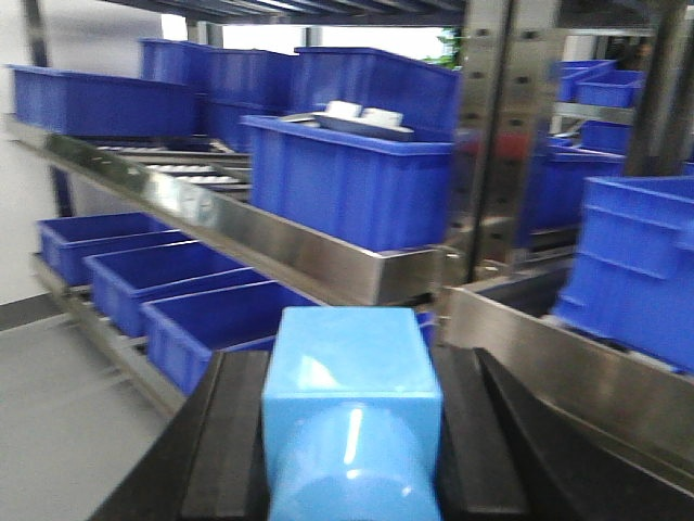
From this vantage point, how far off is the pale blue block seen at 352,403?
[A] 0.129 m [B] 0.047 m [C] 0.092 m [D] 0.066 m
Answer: C
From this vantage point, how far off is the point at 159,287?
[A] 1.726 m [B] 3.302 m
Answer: A
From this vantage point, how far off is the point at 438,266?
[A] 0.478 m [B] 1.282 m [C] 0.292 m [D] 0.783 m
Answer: D
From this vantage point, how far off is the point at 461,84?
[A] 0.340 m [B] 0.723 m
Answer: B
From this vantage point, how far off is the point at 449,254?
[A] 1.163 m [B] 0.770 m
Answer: B
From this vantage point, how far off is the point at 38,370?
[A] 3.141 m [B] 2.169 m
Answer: B
